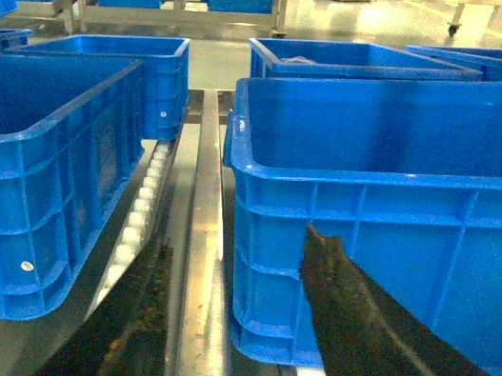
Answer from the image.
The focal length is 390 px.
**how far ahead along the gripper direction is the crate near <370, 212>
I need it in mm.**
113 millimetres in the pointing direction.

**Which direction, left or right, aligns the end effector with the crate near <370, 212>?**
That's right.

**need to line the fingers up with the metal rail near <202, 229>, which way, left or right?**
Easy: left.

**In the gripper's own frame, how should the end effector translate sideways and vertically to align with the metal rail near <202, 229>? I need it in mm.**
Go 10 millimetres left and 223 millimetres down.

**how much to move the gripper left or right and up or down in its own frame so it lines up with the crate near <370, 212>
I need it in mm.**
The gripper should go 94 millimetres right and 77 millimetres down.

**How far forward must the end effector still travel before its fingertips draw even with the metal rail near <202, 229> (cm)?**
27.0 centimetres in the pointing direction.

